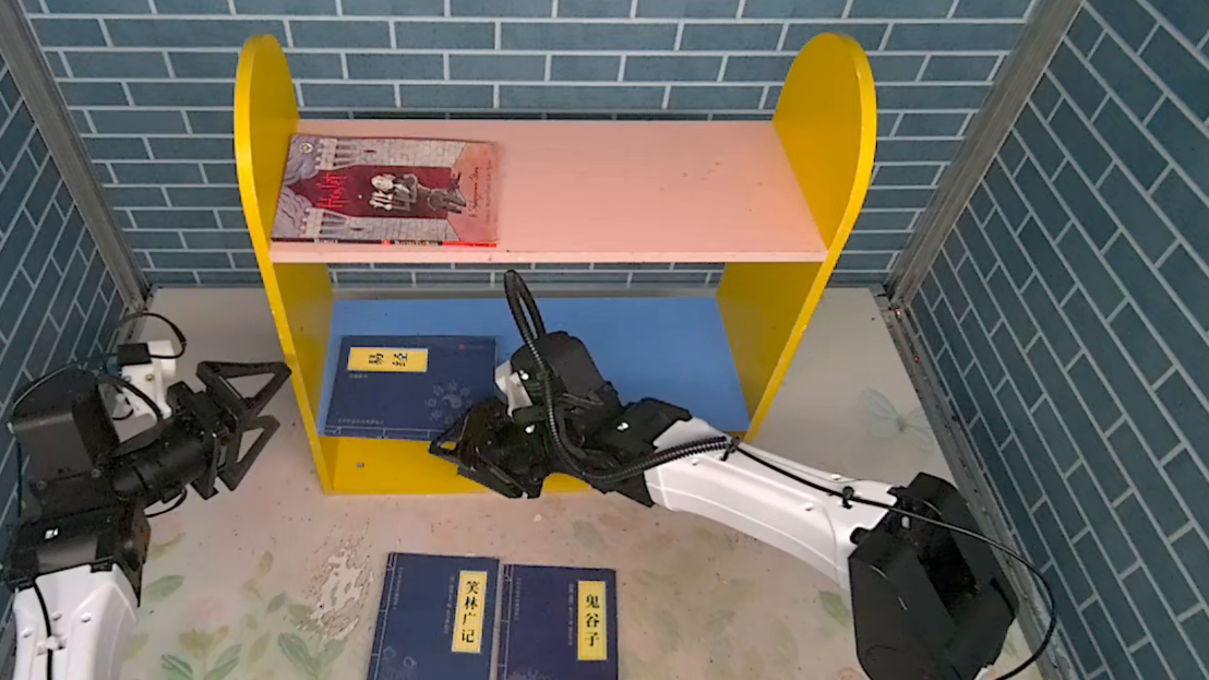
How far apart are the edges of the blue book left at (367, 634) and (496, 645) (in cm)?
14.3
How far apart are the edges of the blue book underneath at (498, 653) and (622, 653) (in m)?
0.13
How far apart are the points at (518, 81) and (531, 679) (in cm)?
71.2
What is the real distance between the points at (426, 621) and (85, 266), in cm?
72.3
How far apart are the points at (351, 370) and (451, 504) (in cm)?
21.4
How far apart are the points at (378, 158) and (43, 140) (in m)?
0.56
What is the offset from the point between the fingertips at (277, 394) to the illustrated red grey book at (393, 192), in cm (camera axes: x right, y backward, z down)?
11.1, 1.6, -18.7
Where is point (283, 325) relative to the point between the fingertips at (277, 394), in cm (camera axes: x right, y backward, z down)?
0.2, -1.2, -6.5
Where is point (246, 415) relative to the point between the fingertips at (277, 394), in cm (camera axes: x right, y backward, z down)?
-0.1, 9.6, 1.3
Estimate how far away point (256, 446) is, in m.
0.76
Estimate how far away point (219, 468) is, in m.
0.69
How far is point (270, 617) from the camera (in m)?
0.92
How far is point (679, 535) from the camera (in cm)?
98.5
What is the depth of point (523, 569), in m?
0.94
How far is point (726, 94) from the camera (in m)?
1.03
